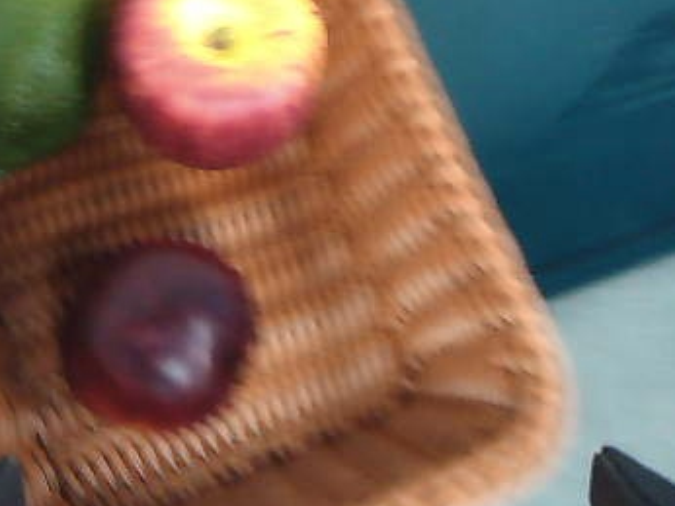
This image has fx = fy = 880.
Input: Estimate the red-and-yellow apple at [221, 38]'s position minus the fingertip point, component-wise along the camera axes x right, y down, z forward, in millimeters.
Output: (-29, -100, 152)
Input: What translation, in millimeters, carries the fingertip point onto the dark maroon plum? Express it along the camera axes: x right, y down, z forward.
Output: (-44, -13, 131)
